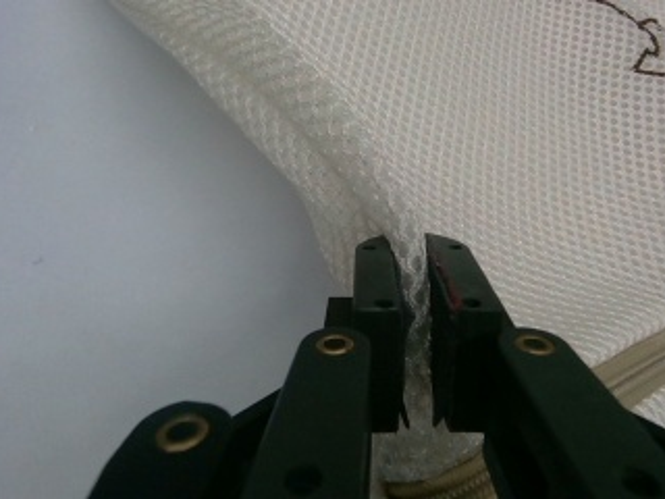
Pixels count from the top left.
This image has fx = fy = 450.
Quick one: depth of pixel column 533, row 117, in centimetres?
18.8
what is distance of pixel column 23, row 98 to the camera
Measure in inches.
7.1
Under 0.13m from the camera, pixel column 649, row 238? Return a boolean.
False
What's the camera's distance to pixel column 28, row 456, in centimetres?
12.3
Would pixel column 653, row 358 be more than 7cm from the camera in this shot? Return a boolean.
True
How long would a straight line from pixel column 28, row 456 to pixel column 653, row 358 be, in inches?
7.4
